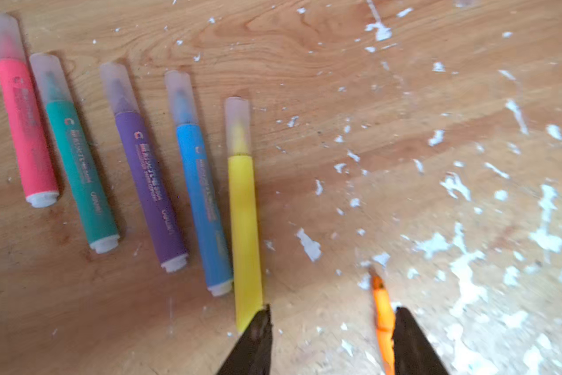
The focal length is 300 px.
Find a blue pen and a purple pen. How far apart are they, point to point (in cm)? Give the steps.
Blue pen: pixel (200, 199), depth ≈ 18.0 cm
Purple pen: pixel (149, 180), depth ≈ 18.4 cm
Difference in the image plane ≈ 3.5 cm
Depth difference = 18.4 - 18.0 = 0.4 cm
Straight-line distance = √(difference in the image plane² + depth difference²) = √(3.5² + 0.4²) = 3.5 cm
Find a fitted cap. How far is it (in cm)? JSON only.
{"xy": [4, 36], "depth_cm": 21.0}
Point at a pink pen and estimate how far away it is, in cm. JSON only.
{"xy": [28, 131], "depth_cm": 19.4}
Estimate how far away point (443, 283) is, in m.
0.176
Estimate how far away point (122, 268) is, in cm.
18.8
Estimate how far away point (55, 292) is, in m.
0.188
